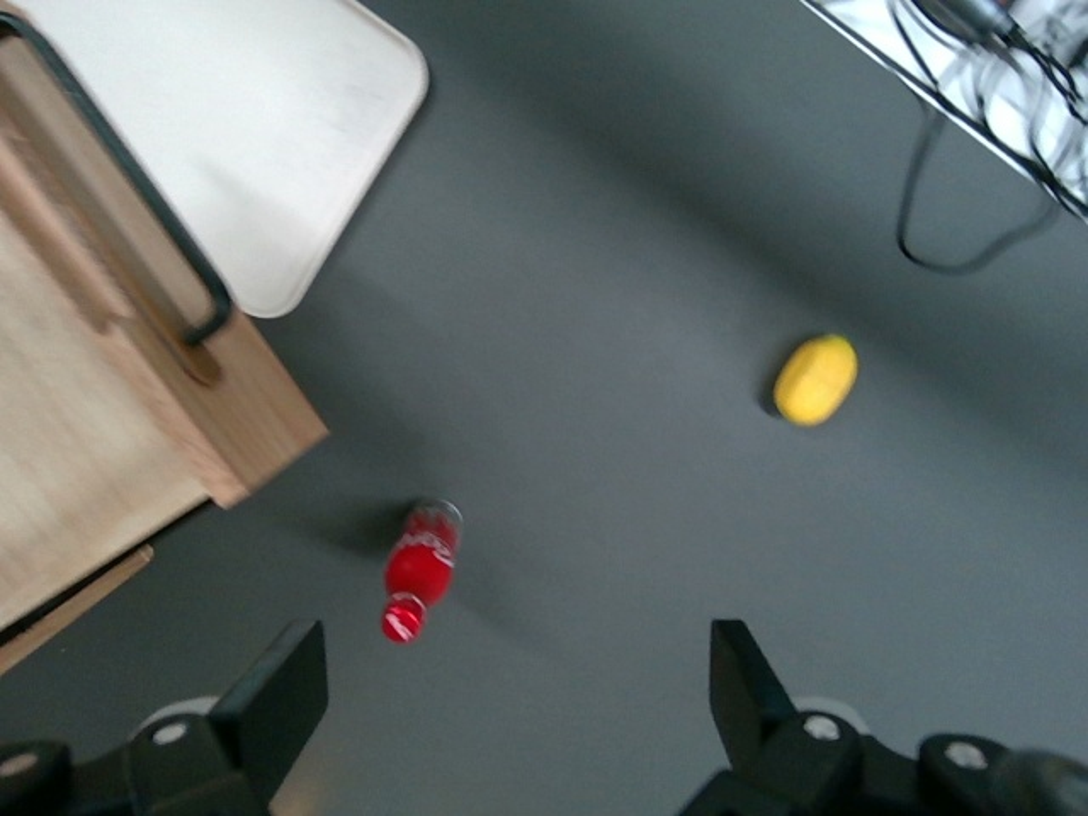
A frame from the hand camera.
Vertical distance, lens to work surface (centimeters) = 60
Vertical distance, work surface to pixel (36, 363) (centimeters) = 23
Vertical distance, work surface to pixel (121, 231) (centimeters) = 28
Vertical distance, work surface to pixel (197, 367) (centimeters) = 28
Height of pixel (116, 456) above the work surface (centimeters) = 23
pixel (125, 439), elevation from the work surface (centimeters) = 23
